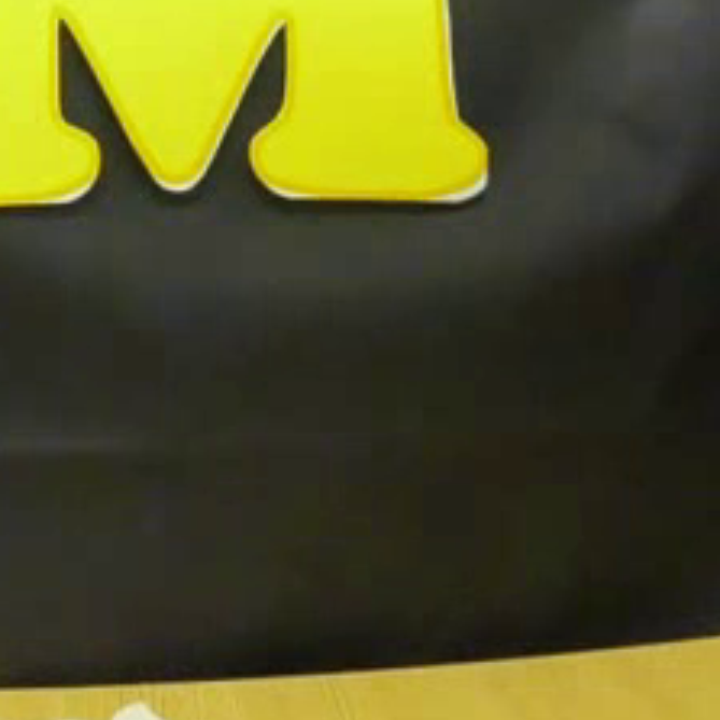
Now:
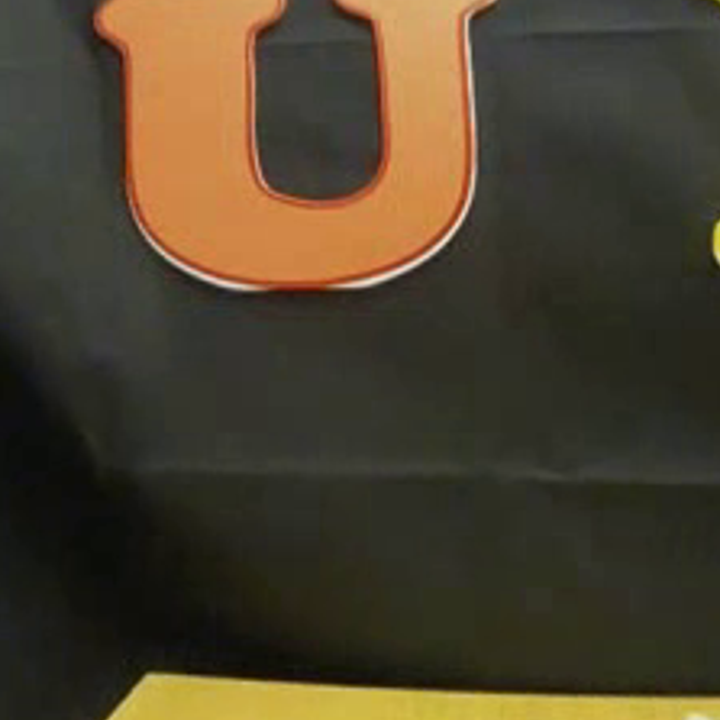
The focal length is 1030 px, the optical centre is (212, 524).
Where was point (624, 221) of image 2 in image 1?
out of view
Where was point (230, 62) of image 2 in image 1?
out of view
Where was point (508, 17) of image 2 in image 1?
out of view
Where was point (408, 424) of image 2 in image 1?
out of view
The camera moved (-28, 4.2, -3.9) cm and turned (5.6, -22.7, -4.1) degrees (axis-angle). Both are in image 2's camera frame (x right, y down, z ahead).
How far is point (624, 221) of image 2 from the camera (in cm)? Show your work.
In image 1: out of view, so can't triangulate
Estimated depth ≈ 65.0 cm
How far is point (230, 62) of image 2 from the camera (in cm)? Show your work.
In image 1: out of view, so can't triangulate
Estimated depth ≈ 71.0 cm
